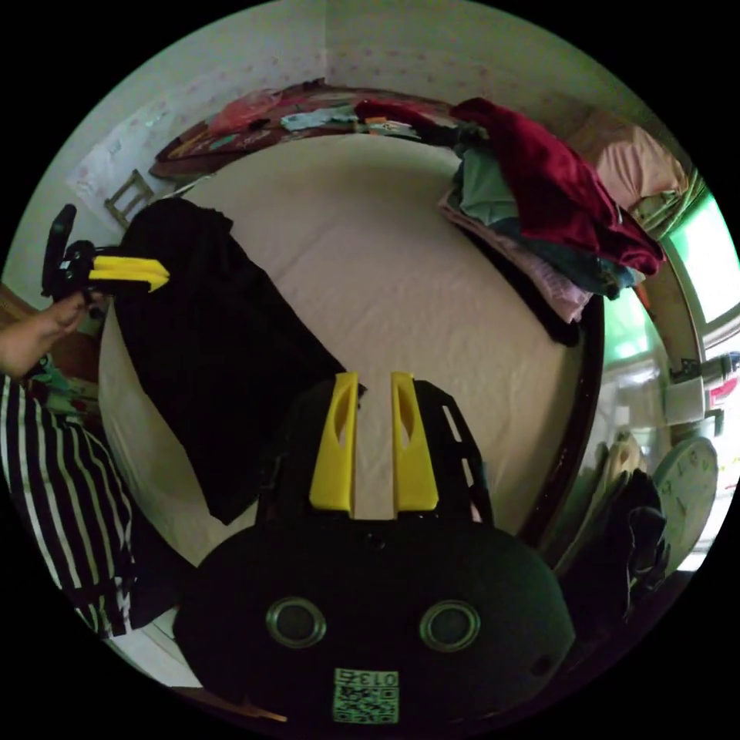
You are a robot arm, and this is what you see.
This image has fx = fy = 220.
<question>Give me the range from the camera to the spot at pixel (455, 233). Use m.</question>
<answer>Its depth is about 0.318 m.</answer>
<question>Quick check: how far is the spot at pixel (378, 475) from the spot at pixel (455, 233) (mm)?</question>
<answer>My estimate is 406 mm.</answer>
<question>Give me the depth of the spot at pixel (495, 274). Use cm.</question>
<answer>Around 30.6 cm.</answer>
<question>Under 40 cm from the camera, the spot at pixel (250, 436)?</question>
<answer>yes</answer>
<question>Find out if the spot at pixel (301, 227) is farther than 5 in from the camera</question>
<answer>yes</answer>
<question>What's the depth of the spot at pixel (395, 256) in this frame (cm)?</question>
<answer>Estimated at 30.1 cm.</answer>
